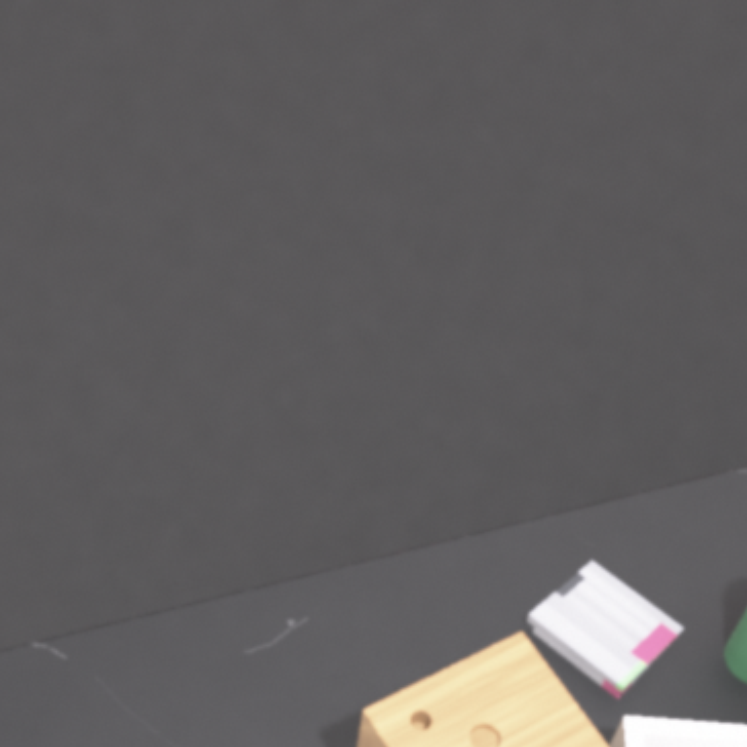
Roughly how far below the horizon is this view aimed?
48 deg
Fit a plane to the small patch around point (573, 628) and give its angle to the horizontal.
11 deg
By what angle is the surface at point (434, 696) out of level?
0 deg
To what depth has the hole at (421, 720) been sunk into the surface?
0.01 m
